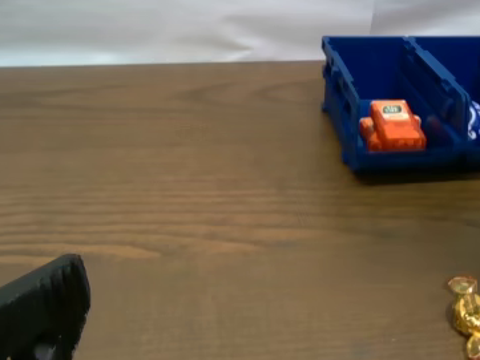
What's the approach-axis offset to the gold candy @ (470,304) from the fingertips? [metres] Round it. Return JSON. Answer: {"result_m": 0.13}
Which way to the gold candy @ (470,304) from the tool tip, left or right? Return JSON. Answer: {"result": "right"}
